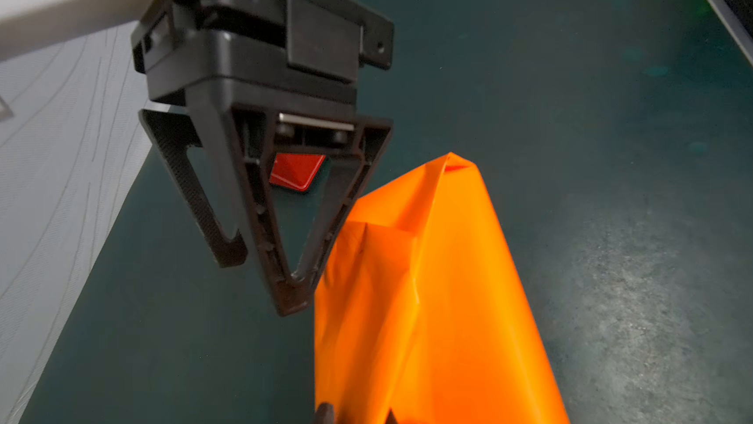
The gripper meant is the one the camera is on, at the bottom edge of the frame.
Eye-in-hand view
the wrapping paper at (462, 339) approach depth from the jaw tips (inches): 0.8
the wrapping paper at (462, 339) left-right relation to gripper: right
